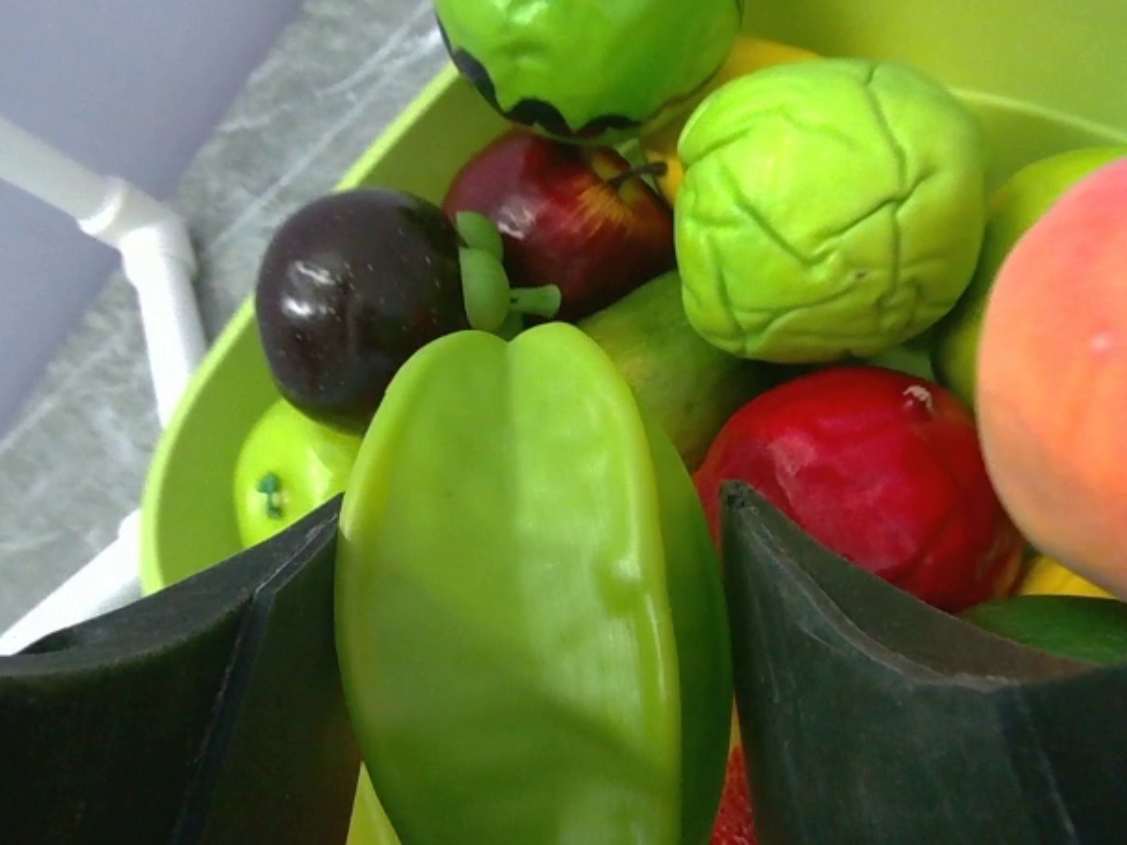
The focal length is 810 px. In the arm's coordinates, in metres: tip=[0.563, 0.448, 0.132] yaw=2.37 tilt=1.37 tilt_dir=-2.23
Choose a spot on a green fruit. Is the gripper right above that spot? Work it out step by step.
Green fruit: pixel (521, 510)
Going straight down, the gripper lands at: (558, 495)
Offset right in the picture: about 0.013 m (as if seen from straight overhead; perspective puts the point's pixel left of the landing spot)
Offset up in the picture: about -0.014 m
Picture right, in the arm's axes = (cos(yaw), sin(yaw)) = (cos(2.37), sin(2.37)) = (-0.717, 0.697)
Picture up, in the arm's axes = (-sin(yaw), cos(yaw)) = (-0.697, -0.717)
Move = offset right * picture right + offset up * picture up = 0.013 * (-0.717, 0.697) + (-0.014) * (-0.697, -0.717) = (0.000, 0.019) m
New position = tip + move = (0.563, 0.448) + (0.000, 0.019) = (0.563, 0.467) m
Distance to move = sqrt(0.000^2 + 0.019^2) = 0.019 m
Lined up (within 0.02 m)? 0.019 < 0.02, so yes
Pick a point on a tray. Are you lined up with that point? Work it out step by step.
Tray: pixel (978, 25)
Going straight down, the gripper lands at: (558, 495)
Offset right in the picture: about 0.093 m
Offset up in the picture: about 0.122 m
Picture right, in the arm's axes = (cos(yaw), sin(yaw)) = (cos(2.37), sin(2.37)) = (-0.717, 0.697)
Picture up, in the arm's axes = (-sin(yaw), cos(yaw)) = (-0.697, -0.717)
Move = offset right * picture right + offset up * picture up = 0.093 * (-0.717, 0.697) + 0.122 * (-0.697, -0.717) = (-0.152, -0.023) m
New position = tip + move = (0.563, 0.448) + (-0.152, -0.023) = (0.411, 0.425) m
Distance to move = sqrt((-0.152)^2 + (-0.023)^2) = 0.154 m
Lined up (within 0.02 m)? 0.154 >= 0.02, so no
